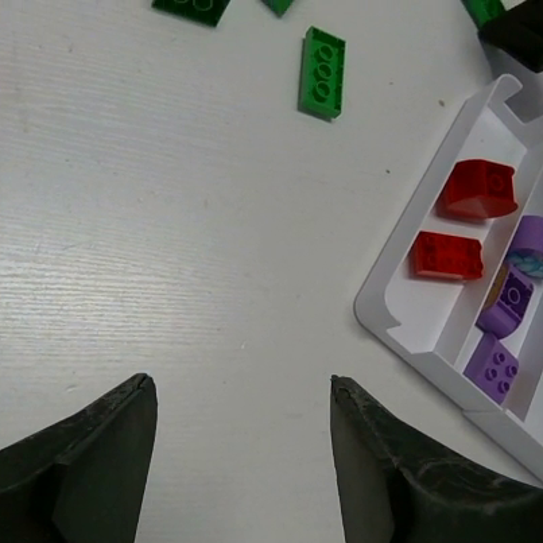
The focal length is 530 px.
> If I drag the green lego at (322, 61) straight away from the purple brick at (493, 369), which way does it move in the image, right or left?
left
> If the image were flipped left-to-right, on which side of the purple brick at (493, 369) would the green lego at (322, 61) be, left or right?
right
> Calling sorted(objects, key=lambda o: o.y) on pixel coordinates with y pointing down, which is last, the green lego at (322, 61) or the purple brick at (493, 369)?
the purple brick
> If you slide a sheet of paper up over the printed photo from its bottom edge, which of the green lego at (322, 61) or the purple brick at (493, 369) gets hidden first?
the purple brick
